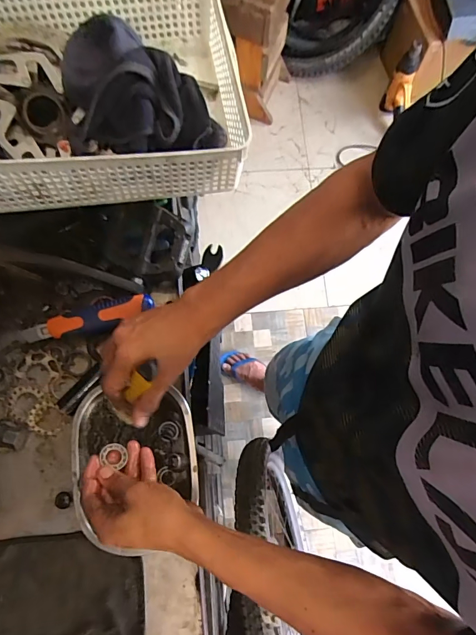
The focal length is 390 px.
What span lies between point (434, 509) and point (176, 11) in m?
0.639

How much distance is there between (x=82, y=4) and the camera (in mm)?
565

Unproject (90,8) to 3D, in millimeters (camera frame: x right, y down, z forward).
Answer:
(-176, -356, 570)

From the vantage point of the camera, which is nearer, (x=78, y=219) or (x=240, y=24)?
(x=78, y=219)

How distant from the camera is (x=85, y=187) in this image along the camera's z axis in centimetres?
49.4

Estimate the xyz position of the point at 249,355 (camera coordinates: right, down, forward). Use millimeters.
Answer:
(44, 161, 1413)

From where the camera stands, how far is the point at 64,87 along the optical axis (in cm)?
50.0

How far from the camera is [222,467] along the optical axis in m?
1.255

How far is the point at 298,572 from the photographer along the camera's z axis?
31.7 centimetres

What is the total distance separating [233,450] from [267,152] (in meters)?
1.195

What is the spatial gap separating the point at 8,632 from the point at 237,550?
0.327 meters

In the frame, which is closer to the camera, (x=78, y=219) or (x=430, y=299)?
(x=430, y=299)

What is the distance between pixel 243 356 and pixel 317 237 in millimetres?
1002

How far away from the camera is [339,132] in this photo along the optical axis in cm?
177.6

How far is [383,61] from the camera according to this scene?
5.778ft

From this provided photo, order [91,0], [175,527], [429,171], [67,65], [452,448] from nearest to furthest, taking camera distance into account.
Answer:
1. [452,448]
2. [429,171]
3. [175,527]
4. [67,65]
5. [91,0]

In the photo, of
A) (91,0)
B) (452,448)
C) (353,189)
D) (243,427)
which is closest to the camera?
(452,448)

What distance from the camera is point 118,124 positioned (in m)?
0.492

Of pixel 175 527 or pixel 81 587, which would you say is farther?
pixel 81 587

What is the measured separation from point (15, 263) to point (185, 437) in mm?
300

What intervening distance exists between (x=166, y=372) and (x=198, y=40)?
1.504 feet

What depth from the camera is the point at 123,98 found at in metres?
0.482

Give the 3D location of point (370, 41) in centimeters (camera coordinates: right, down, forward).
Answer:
(51.9, -101.3, 175.7)
